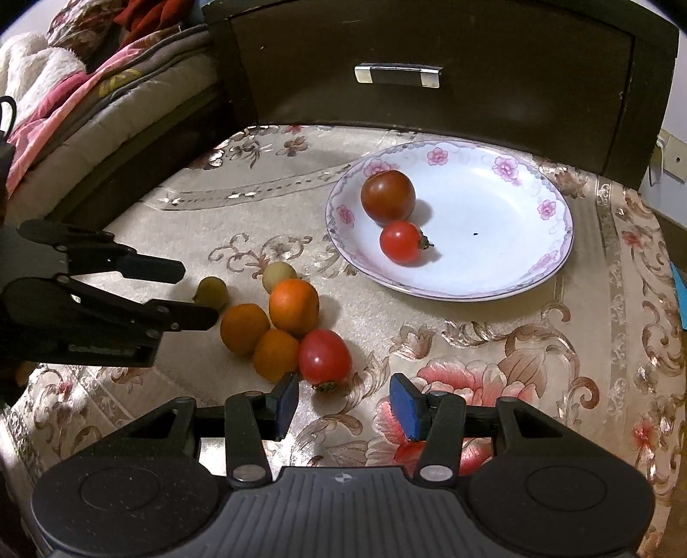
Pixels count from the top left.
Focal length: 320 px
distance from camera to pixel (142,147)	0.32m
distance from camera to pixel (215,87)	0.38m
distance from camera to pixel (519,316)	0.18m
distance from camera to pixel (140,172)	0.33m
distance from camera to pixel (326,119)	0.35m
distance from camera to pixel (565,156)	0.24m
